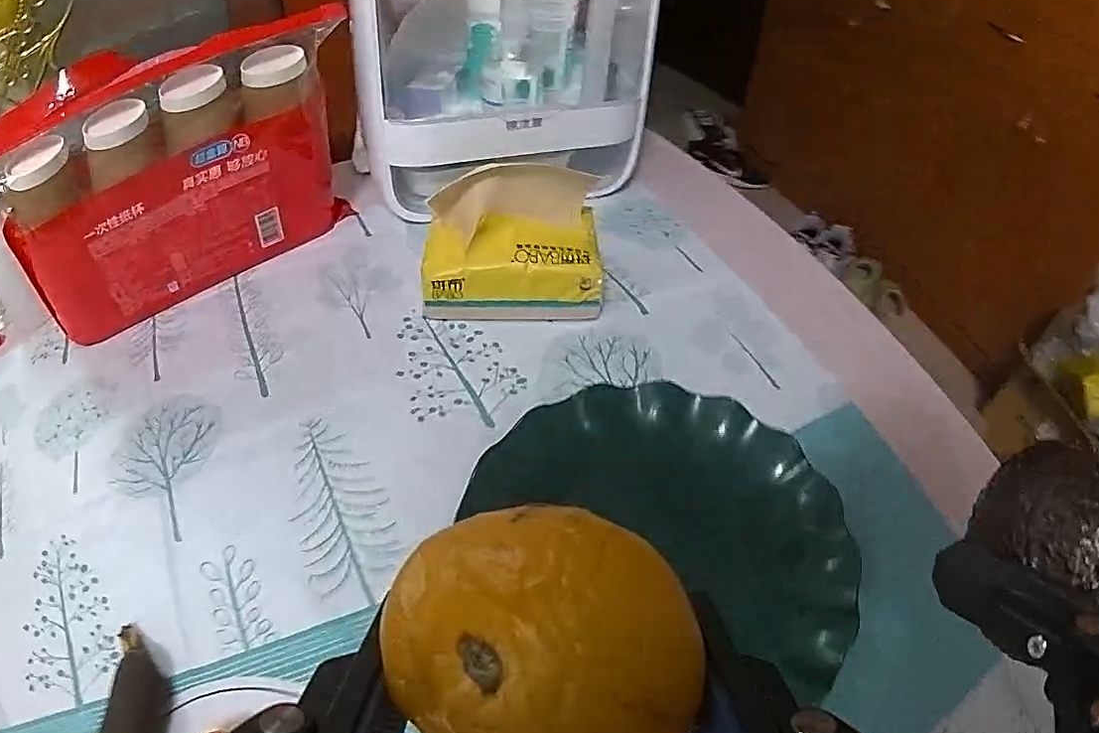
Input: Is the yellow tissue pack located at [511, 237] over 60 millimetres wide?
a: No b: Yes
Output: b
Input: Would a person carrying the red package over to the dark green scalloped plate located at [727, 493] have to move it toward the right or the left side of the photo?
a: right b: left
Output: a
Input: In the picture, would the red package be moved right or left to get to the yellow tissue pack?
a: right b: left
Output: a
